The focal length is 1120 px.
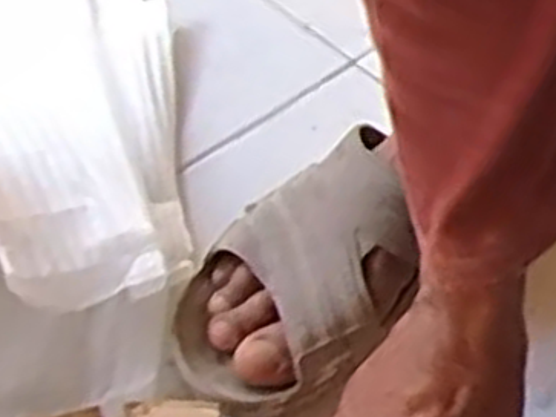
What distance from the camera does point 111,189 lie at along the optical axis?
2.058 ft

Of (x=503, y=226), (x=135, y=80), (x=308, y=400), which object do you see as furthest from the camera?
(x=135, y=80)

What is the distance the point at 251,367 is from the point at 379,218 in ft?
0.33

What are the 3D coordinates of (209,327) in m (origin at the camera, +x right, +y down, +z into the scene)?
(-0.036, 0.063, 0.600)

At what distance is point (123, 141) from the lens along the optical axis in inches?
26.64

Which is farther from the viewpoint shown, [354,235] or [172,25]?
[172,25]

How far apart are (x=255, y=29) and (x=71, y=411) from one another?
0.33m

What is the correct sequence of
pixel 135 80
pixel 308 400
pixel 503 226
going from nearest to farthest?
pixel 503 226
pixel 308 400
pixel 135 80

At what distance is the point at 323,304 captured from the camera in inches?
22.86

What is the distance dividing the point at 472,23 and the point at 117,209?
0.31 metres

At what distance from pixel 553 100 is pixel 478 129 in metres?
0.03

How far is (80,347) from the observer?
0.60 meters

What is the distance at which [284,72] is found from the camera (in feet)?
2.48

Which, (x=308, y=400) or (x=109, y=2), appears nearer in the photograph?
(x=308, y=400)

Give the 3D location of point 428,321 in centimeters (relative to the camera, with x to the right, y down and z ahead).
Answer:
(6.3, 4.7, 46.5)

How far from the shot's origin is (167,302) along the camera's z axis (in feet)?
2.03

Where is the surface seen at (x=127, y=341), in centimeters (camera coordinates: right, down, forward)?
(-8.0, 7.1, 60.9)

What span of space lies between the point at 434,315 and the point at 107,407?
192 mm

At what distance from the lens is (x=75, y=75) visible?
2.379ft

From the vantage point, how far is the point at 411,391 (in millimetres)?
460

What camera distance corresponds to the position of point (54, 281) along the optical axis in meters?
0.57

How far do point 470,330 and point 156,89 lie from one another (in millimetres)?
352
